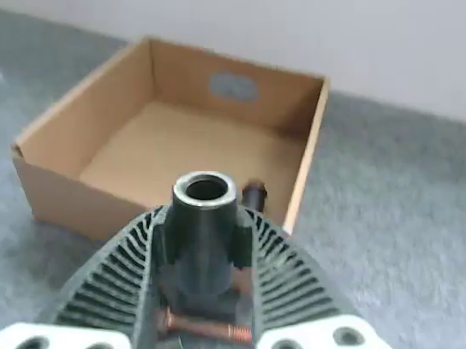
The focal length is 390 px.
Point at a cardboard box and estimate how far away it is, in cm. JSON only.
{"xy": [168, 109], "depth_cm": 41.3}
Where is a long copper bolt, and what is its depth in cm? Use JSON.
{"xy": [170, 322], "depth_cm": 23.5}
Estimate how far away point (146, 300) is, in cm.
8.7
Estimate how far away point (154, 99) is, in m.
0.420
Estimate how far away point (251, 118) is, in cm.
40.2
